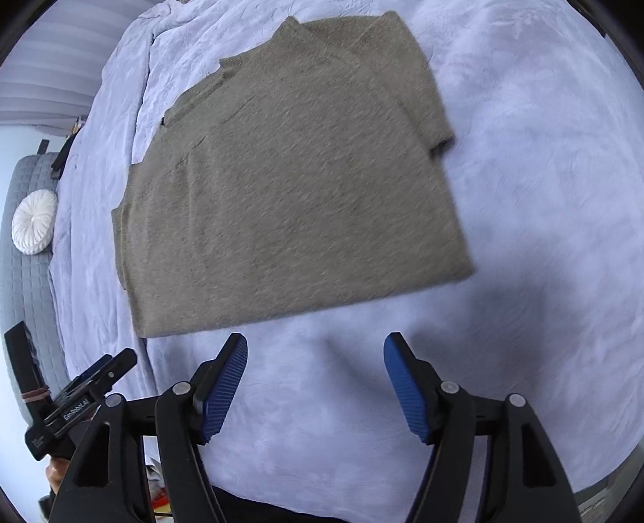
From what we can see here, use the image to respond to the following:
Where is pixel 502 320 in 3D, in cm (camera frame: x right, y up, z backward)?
(10.9, -3.4, -12.0)

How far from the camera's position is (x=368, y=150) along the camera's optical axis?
0.17 metres

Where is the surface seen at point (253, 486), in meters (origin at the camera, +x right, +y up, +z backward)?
(-0.075, -0.252, -0.190)

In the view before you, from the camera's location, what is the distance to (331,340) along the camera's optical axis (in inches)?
6.66

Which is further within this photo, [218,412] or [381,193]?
[381,193]

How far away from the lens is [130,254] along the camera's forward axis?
0.30m

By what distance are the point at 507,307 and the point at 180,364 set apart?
1.056 ft

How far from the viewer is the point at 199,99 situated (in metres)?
0.24

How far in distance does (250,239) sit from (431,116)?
170 millimetres

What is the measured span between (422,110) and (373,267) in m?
0.12

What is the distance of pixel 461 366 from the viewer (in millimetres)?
128

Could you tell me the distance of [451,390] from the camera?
0.231 ft

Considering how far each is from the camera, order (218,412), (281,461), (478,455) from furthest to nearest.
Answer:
(281,461)
(478,455)
(218,412)

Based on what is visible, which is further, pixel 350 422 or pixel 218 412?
pixel 350 422

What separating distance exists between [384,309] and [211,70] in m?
0.34

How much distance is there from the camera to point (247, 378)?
19.9 centimetres

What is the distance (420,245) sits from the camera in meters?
0.15
